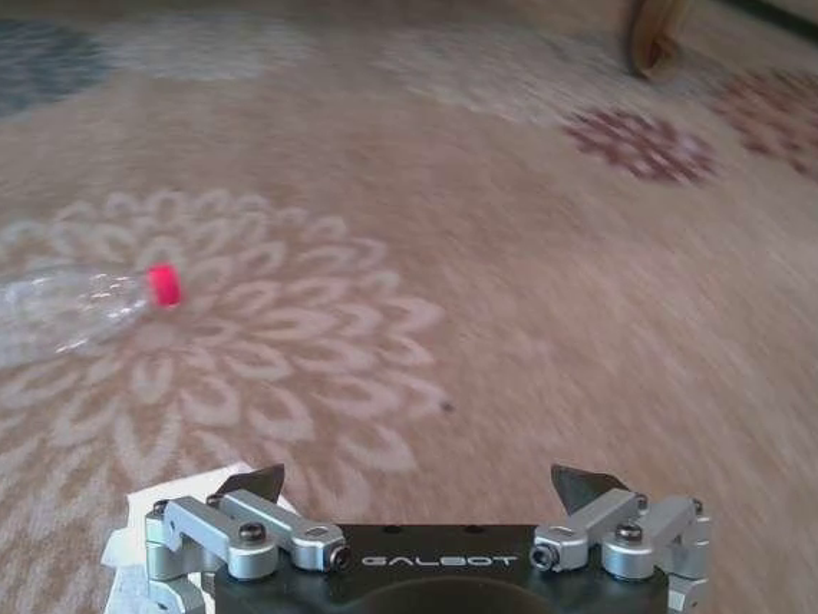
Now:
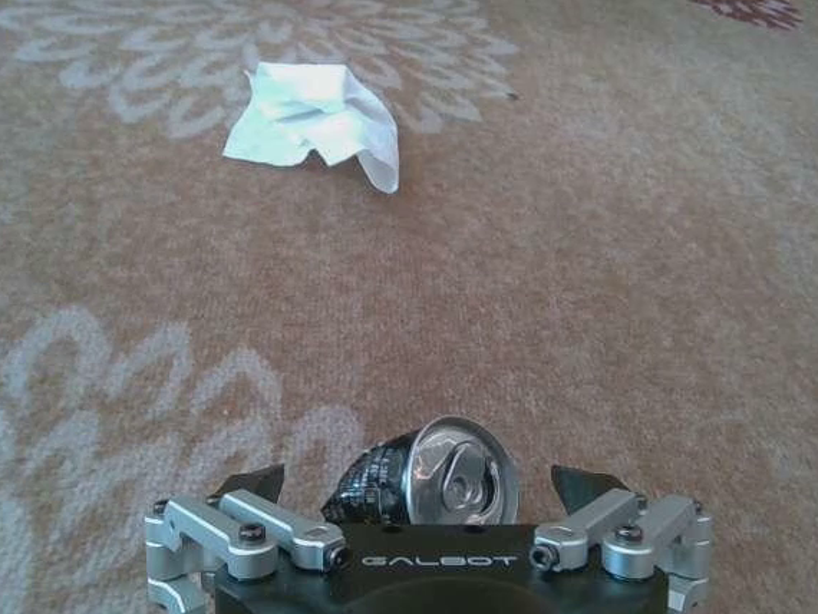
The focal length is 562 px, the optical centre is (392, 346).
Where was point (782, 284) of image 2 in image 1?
out of view
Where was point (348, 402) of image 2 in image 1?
out of view
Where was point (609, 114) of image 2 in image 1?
[560, 397]
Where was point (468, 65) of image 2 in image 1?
[388, 363]
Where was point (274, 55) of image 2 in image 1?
[152, 429]
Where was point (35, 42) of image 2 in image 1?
out of view
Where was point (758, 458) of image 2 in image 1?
out of view
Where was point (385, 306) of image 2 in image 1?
out of view
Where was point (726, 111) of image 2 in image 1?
[683, 341]
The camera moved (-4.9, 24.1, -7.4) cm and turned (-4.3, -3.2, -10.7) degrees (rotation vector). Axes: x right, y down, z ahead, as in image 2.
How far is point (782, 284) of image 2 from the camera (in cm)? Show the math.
Match in image 1: out of view, so can't triangulate
Estimated depth ≈ 38.5 cm
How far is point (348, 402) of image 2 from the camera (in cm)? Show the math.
Match in image 1: out of view, so can't triangulate
Estimated depth ≈ 26.6 cm
